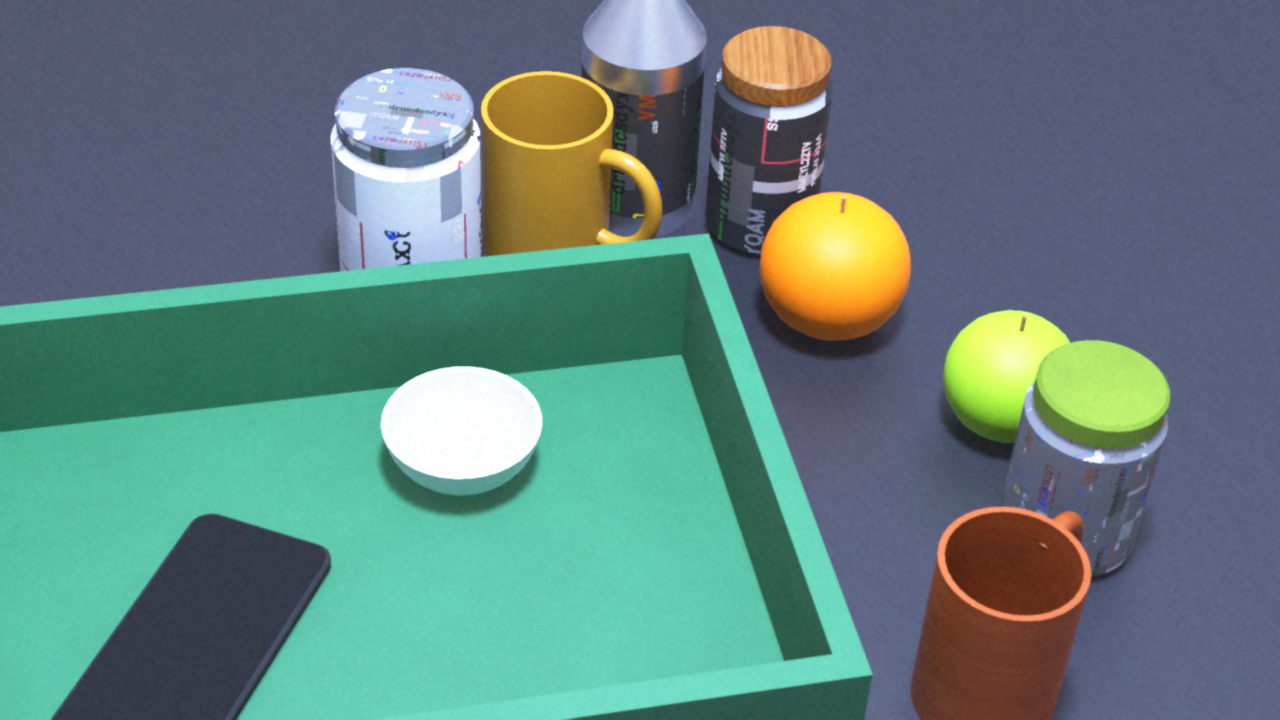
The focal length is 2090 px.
How far away from the viewer does the mug at pixel (553,177) sit? (Unit: inches) No need to be exact. Format: JSON Answer: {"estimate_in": 44}
The spot at pixel (902,24): less than 30 inches from camera? Format: JSON Answer: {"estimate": false}
Quick one: depth of the spot at pixel (1051,226)? (Unit: inches) No need to be exact. Format: JSON Answer: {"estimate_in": 49}
How far away does the jar at pixel (1091,444) sit from the point where this was shot? (Unit: inches) No need to be exact. Format: JSON Answer: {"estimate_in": 38}
